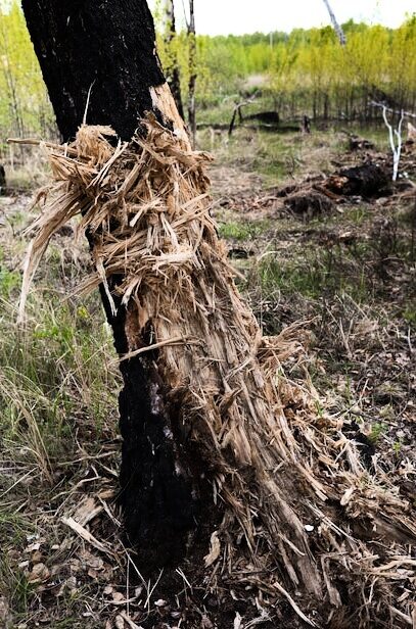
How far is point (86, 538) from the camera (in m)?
1.754
